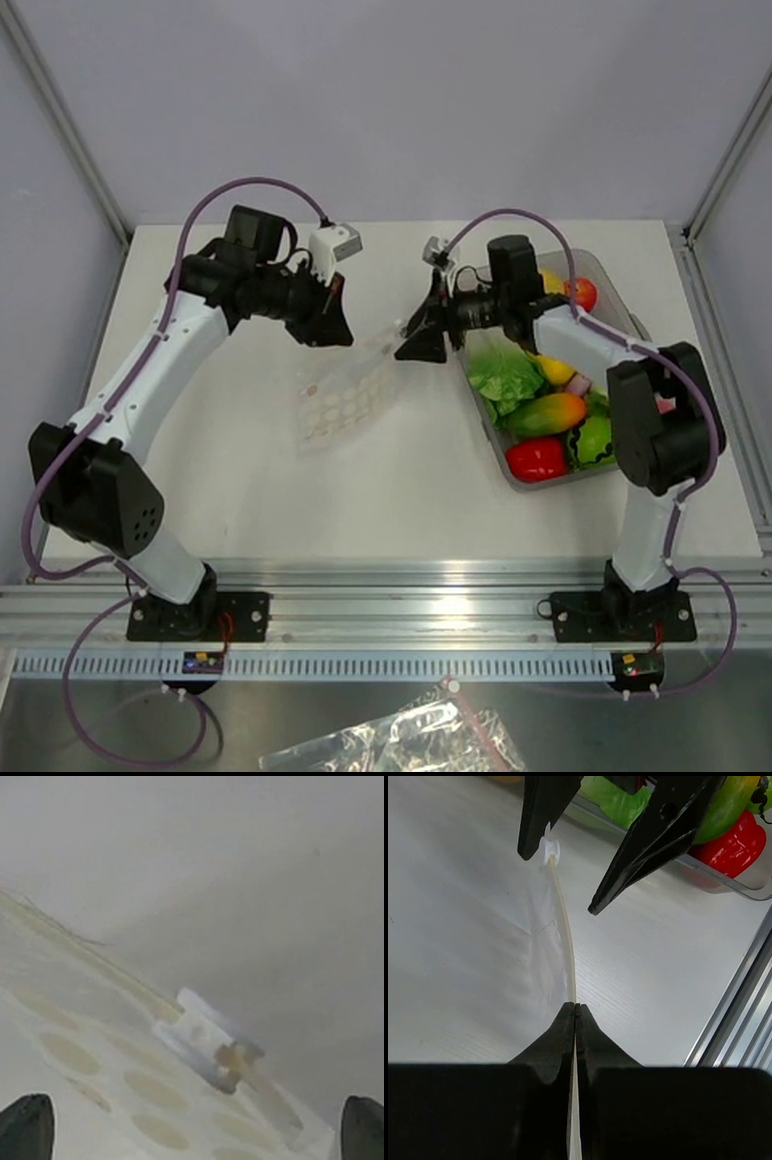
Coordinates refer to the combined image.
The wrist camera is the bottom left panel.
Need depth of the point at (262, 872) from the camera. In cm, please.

36.5 cm from the camera.

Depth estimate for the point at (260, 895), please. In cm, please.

Somewhere near 35.9 cm.

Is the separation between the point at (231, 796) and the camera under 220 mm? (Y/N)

N

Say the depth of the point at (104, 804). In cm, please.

Roughly 43.2 cm.

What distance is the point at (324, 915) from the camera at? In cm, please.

Roughly 34.0 cm.

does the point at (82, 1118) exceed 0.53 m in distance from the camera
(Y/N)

N

